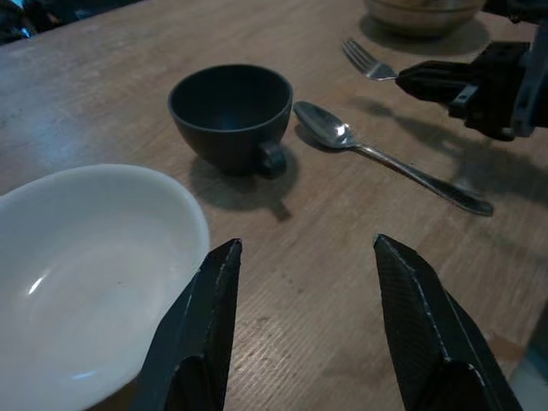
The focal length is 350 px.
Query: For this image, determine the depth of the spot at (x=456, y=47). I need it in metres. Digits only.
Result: 0.455
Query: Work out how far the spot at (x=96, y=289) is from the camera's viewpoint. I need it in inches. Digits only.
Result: 9.0
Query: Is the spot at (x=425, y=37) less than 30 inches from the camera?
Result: Yes.
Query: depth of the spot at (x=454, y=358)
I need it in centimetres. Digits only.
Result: 6.4
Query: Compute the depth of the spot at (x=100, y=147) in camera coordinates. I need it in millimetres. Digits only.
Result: 337
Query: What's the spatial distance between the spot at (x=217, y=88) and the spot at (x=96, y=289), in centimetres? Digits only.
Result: 18.4
